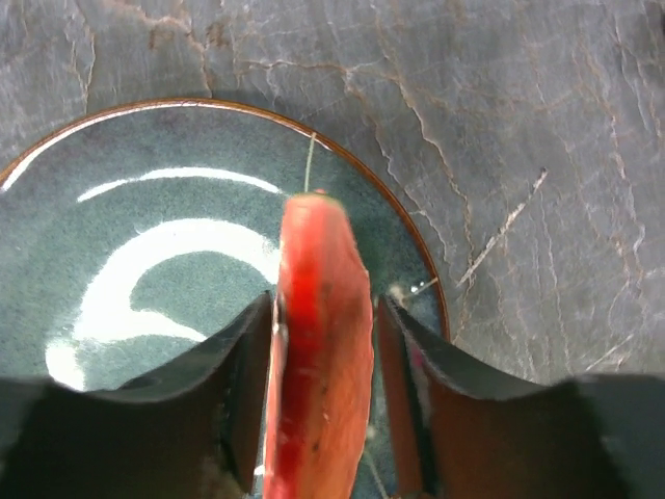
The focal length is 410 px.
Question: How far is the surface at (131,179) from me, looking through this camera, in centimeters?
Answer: 17.0cm.

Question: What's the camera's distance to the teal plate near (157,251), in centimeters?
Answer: 17.9cm.

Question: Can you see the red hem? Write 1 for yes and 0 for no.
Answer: 0

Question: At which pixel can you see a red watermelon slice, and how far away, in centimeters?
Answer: (317,344), 13.0cm

